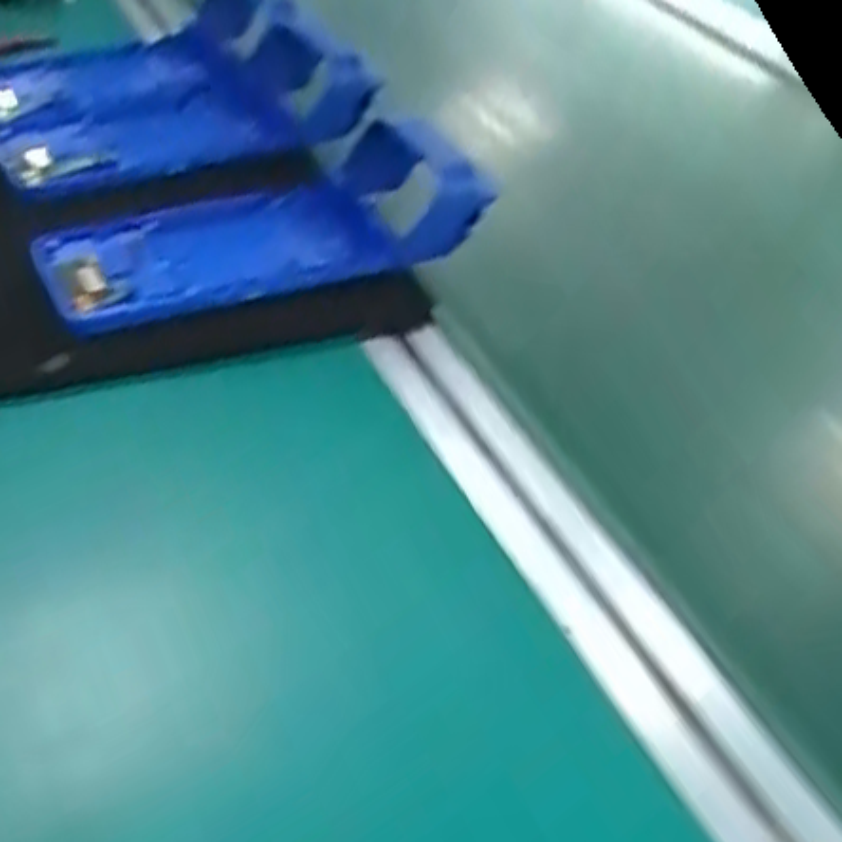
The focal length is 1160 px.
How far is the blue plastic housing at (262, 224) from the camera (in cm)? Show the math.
Edges: (54, 306), (475, 166)
Actual size ≈ 21.8 cm
Size in pixels = √((475 − 54)² + (306 − 166)²) = 444 px
Distance = focal length × actual size / size in pixels = 1160 × 21.8 / 444 = 57.0 cm
